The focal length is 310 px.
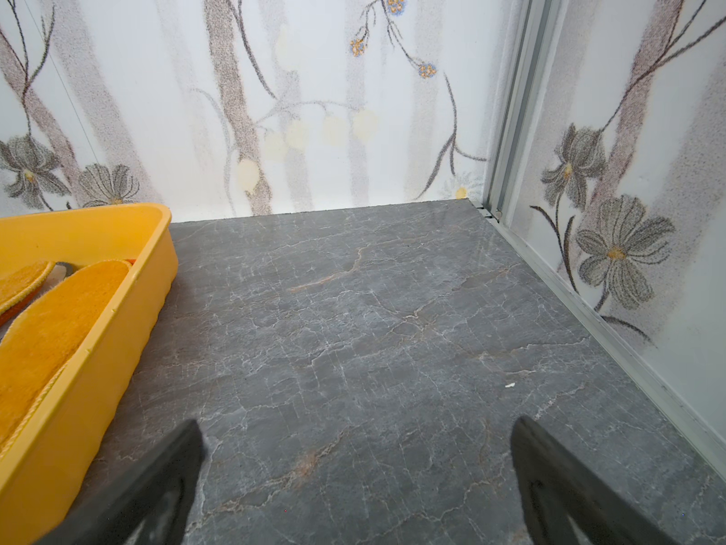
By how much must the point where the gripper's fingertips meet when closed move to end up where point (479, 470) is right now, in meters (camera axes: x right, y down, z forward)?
(0.076, 0.067, 0.101)

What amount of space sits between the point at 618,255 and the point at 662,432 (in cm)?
18.0

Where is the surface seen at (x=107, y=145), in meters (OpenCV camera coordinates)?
(-0.363, -0.168, 0.417)

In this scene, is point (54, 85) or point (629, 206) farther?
point (54, 85)

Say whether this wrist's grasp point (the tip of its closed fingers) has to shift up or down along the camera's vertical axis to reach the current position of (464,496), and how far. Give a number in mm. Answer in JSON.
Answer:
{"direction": "down", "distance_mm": 75}

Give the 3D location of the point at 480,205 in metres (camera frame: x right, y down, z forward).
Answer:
(0.196, -0.105, 0.521)

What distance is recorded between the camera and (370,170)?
18.76 inches

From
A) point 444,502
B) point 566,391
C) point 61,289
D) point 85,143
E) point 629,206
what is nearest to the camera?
point 444,502

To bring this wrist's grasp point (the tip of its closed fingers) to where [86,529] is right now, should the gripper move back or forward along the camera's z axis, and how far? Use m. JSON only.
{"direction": "back", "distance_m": 0.037}

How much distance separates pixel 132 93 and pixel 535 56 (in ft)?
1.733

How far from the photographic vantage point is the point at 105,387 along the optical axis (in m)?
0.201

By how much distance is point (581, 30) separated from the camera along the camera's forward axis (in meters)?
0.343

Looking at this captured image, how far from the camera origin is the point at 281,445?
208 millimetres

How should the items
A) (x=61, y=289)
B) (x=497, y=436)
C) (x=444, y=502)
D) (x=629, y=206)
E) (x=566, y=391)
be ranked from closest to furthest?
(x=444, y=502) < (x=497, y=436) < (x=566, y=391) < (x=61, y=289) < (x=629, y=206)

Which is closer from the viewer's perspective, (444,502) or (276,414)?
(444,502)

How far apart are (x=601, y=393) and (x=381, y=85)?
403 millimetres

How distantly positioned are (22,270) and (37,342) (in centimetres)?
13.6

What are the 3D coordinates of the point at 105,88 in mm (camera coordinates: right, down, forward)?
(-340, -225, 384)

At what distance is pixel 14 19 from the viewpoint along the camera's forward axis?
1.116 ft

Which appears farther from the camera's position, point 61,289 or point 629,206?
point 629,206

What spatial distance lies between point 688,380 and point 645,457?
97 millimetres

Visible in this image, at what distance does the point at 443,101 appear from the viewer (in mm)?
439

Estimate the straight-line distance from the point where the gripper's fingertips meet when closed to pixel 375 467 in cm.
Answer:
12.3

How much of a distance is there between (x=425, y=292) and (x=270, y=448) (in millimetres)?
198

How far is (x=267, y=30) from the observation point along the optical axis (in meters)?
0.374

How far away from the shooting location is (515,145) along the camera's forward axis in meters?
0.447

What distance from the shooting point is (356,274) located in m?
0.352
